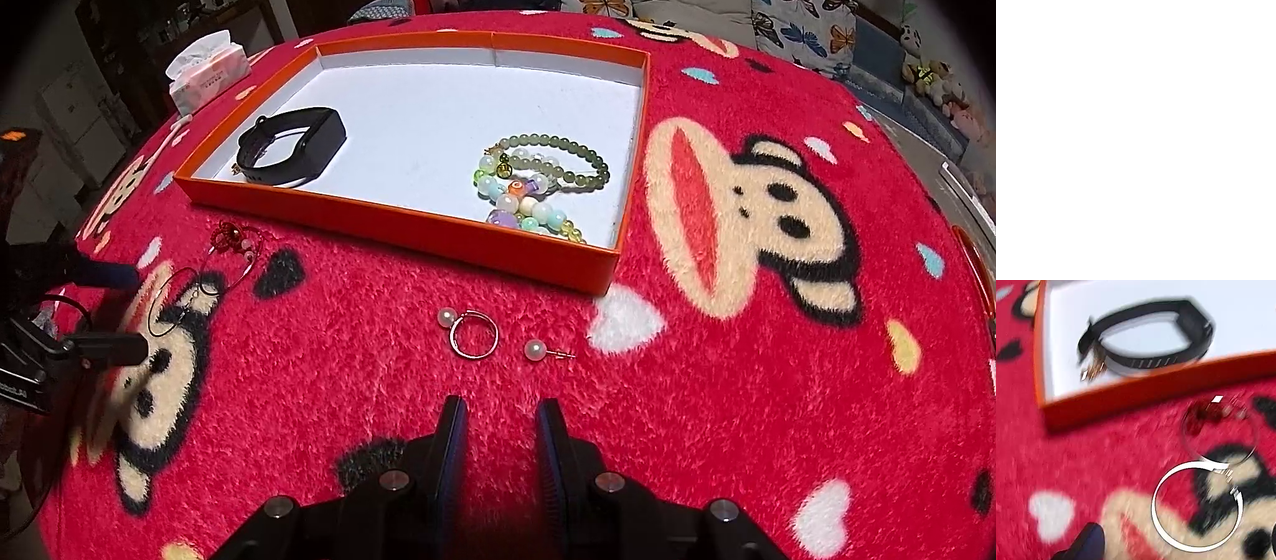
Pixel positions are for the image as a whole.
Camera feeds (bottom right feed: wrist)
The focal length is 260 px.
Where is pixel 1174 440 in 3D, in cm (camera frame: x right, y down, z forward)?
(2.3, 1.2, 15.2)

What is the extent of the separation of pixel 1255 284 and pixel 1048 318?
22.5cm

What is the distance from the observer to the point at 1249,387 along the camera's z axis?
17.1 centimetres

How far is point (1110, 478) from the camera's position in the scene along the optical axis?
144mm

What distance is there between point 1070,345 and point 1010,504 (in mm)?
128

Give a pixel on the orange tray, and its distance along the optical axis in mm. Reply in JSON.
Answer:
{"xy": [1187, 381], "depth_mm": 155}

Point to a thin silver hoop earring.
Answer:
(1156, 511)

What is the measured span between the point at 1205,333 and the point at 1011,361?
164mm

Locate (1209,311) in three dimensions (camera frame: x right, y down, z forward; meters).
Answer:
(0.063, -0.103, 0.215)

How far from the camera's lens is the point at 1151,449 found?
15.1 cm

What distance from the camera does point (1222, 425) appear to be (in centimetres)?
15.5

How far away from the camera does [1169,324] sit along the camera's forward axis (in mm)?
206

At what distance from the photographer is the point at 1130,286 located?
0.242 metres

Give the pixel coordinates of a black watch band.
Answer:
(1145, 340)

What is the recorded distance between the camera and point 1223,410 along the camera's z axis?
0.524 ft

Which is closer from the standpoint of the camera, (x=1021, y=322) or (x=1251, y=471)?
(x=1251, y=471)

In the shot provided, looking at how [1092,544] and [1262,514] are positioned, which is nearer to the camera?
[1092,544]

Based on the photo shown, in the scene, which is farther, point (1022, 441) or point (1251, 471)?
point (1022, 441)

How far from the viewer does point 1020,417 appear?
175 millimetres

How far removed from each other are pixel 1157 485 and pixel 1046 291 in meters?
0.220
